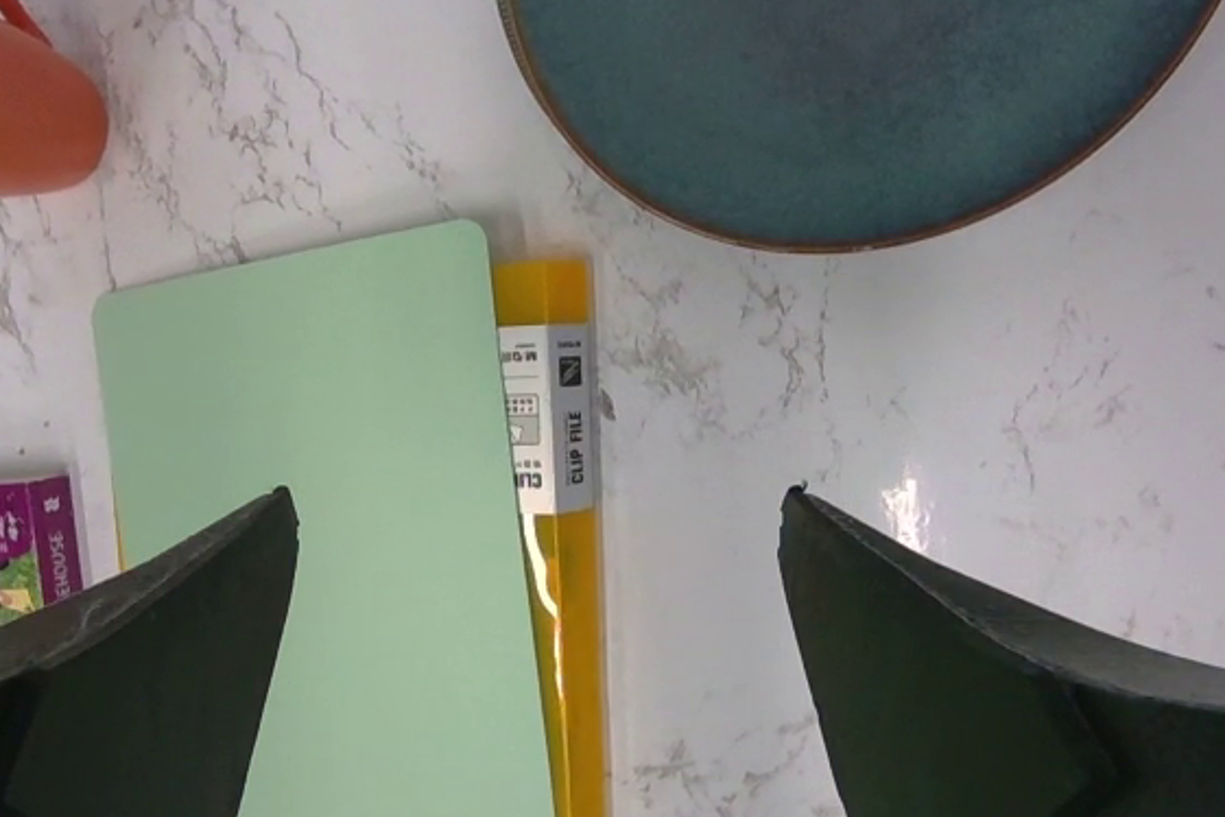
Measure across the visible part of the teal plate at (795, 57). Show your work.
Physical span ≈ 19.0 cm
Edge pixels: (518, 61), (1180, 61)
Span in pixels = 1180 - 518 = 662 px
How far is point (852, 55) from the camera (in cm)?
27.7
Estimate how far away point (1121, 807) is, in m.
0.062
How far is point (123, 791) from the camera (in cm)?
8.9
